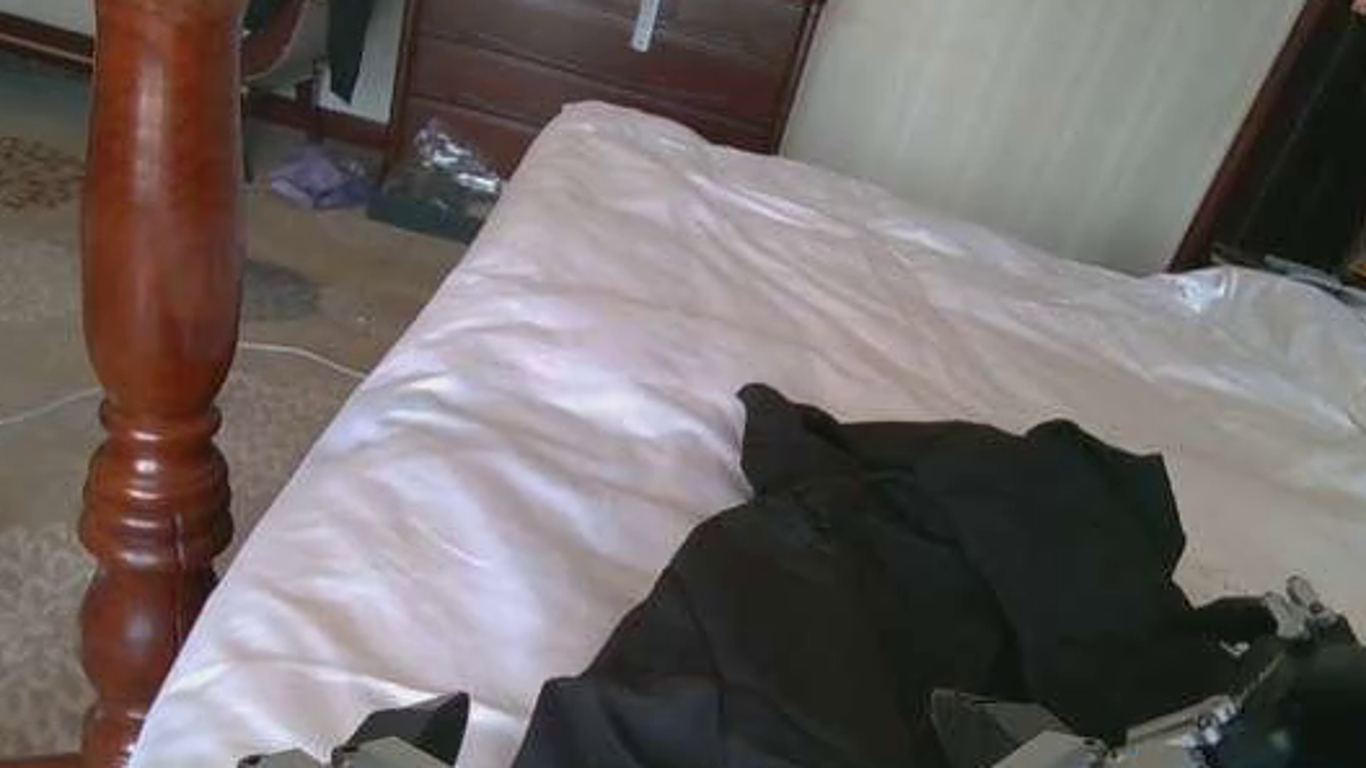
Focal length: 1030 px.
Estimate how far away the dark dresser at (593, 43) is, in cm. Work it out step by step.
Physical span ≈ 113.4 cm
Edge pixels: (407, 16), (799, 74)
Apparent span = √((799 - 407)² + (74 - 16)²) = 396 px
Distance from the camera = focal length · physical span / apparent span = 1030 · 113.4 / 396 = 295.0 cm
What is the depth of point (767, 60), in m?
2.93
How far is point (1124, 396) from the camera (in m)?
1.04
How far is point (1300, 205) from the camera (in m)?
3.44
